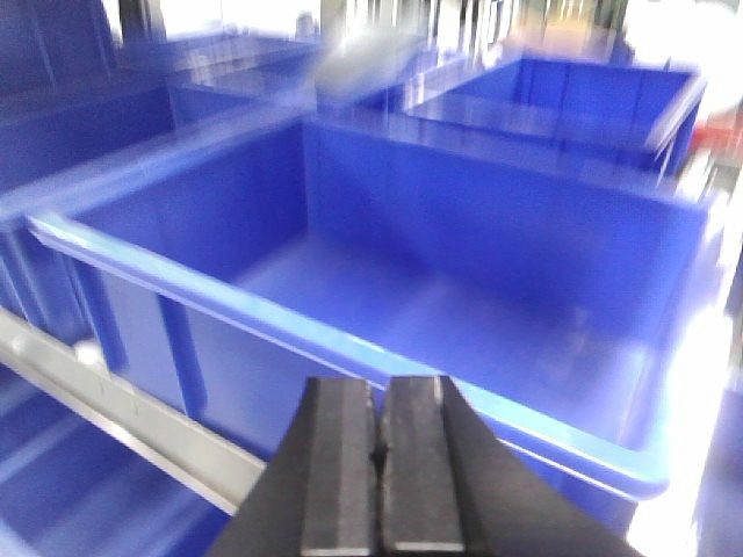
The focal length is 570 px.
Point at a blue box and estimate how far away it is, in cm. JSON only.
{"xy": [297, 252], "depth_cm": 72.5}
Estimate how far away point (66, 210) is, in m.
0.469
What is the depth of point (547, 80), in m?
1.088
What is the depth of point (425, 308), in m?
0.624
